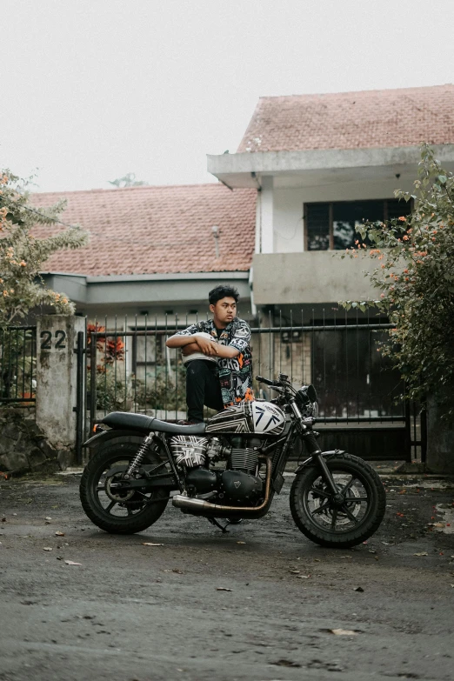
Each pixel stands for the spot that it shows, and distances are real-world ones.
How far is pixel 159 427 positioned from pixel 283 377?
0.97m

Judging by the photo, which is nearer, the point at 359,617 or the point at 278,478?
the point at 359,617

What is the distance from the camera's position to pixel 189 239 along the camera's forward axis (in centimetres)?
2272

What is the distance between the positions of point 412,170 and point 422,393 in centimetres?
953

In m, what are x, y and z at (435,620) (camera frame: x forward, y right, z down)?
(4.31, 0.99, 1.33)

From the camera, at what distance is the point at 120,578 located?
5020 millimetres

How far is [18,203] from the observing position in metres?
15.2

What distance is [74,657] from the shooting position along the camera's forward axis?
356 centimetres

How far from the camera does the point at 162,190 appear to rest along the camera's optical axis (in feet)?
87.9

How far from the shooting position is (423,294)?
368 inches

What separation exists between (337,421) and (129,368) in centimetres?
967

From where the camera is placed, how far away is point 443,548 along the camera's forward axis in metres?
6.49

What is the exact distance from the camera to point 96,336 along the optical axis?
1169 cm

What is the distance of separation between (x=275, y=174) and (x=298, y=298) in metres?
2.78

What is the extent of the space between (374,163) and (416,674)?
15612 mm

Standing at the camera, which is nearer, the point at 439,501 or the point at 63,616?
the point at 63,616

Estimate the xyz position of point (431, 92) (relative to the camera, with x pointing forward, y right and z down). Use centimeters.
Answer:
(2234, 504, -610)

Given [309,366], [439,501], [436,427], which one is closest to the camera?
[439,501]

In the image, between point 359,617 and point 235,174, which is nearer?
point 359,617

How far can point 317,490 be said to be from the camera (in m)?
6.43

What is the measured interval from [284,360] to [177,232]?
660cm

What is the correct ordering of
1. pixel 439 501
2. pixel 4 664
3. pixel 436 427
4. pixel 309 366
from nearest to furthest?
1. pixel 4 664
2. pixel 439 501
3. pixel 436 427
4. pixel 309 366

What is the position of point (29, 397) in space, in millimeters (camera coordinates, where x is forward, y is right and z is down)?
(11977, -2612, 746)
